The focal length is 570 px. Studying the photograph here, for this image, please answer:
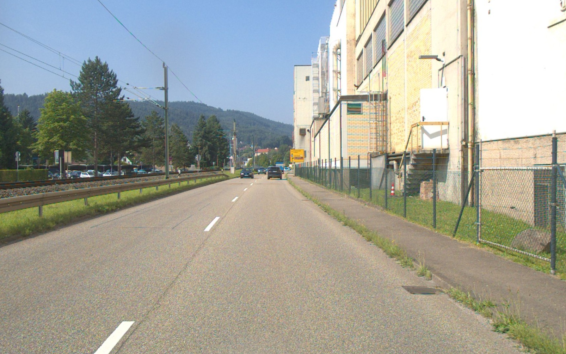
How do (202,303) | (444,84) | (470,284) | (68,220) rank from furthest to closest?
(444,84) → (68,220) → (470,284) → (202,303)

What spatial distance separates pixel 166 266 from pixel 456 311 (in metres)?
4.64

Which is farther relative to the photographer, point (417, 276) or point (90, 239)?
point (90, 239)

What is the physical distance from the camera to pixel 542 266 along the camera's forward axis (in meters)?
8.69

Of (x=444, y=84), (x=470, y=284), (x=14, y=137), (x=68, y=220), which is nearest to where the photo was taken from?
(x=470, y=284)

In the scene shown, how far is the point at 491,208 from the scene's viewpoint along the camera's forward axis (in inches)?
675

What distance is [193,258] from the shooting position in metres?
9.74

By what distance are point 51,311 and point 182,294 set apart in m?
1.55

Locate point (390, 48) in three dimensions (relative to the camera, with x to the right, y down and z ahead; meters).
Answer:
(5.87, -6.71, 31.22)

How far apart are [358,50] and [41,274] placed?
40573 millimetres

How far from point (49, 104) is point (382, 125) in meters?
58.1

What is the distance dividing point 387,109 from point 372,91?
6061 millimetres

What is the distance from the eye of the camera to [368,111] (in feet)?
106

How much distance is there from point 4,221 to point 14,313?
9.11m

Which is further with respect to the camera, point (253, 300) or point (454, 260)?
point (454, 260)

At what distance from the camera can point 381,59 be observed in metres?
34.3

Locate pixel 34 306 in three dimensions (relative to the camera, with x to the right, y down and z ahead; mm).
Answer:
(-2786, 1382, 6317)

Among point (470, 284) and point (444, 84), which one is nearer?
point (470, 284)

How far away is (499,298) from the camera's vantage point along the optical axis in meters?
6.72

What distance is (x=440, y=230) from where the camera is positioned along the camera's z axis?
523 inches

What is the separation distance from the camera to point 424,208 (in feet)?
59.2

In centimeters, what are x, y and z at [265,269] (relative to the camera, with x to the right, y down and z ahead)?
(-27, 136, 875)

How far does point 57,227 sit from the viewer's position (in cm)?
1397
